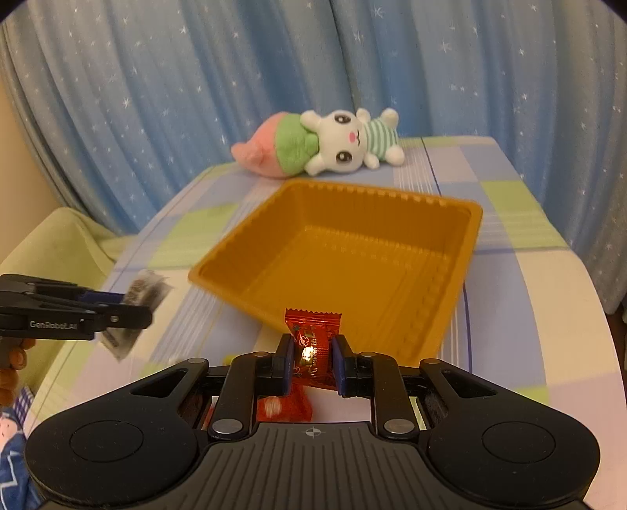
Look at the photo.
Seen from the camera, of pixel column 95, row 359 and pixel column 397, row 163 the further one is pixel column 397, row 163.
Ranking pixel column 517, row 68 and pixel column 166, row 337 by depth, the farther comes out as pixel column 517, row 68.
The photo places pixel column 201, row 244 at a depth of 0.491 m.
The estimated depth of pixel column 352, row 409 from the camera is 0.231 m.
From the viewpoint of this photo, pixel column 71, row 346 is 0.390 m away.
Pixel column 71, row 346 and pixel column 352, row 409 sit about 0.503 m from each other.
